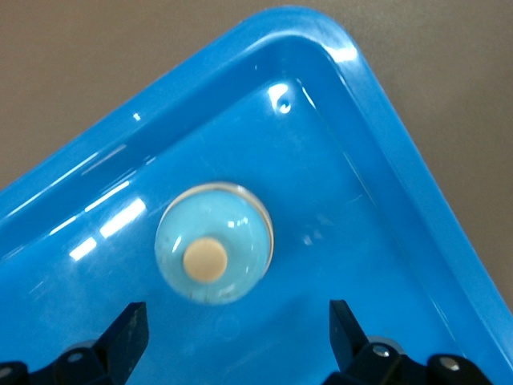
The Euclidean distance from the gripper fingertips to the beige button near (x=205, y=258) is 40 mm.
